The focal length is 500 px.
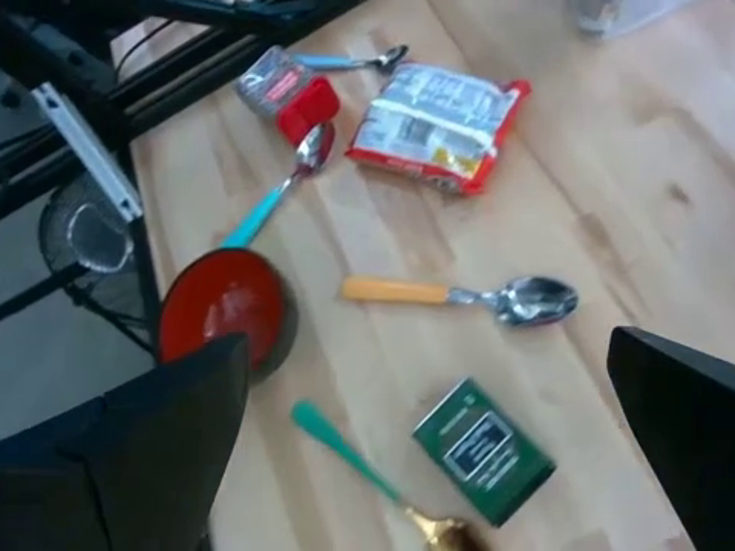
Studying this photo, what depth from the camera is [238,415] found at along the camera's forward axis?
0.100 m

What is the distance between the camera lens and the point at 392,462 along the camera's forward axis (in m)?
0.371

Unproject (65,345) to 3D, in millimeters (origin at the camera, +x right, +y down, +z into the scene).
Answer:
(-961, 223, 1636)

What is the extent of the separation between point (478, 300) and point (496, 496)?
142 millimetres

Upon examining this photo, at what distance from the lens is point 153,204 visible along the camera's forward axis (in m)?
0.548

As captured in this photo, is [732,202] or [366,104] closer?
[732,202]

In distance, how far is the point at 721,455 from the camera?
0.241ft

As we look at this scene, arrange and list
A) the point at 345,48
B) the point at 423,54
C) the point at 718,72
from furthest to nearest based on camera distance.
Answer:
the point at 345,48, the point at 423,54, the point at 718,72

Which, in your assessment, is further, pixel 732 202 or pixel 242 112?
pixel 242 112

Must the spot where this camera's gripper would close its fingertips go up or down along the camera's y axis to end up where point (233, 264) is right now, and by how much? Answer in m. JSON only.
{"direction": "up", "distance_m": 0.027}

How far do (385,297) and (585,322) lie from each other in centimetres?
15.7

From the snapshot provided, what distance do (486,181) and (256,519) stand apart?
0.331 m

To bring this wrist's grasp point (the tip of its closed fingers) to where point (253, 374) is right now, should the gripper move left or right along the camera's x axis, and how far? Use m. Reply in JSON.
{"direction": "left", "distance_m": 0.100}

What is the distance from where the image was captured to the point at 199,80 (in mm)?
572

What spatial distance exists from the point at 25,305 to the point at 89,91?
154.0cm

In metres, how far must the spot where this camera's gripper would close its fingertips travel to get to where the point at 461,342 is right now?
0.284

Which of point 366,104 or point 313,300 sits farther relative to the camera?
point 366,104

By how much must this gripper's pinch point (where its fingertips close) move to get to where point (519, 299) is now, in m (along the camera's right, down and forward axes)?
(0.096, 0.000, 0.255)

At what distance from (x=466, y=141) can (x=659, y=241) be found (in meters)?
0.166

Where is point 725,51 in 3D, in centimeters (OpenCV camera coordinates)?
(29.4, -18.5, 38.9)

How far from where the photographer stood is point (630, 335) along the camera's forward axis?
98 millimetres

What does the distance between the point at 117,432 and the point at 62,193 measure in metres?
1.178

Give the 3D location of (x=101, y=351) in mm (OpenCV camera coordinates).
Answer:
(-812, 233, 1569)

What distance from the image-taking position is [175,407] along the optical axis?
77 millimetres

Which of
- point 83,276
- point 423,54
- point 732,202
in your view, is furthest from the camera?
point 83,276

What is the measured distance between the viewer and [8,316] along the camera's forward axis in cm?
177.3

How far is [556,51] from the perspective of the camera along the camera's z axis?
0.444m
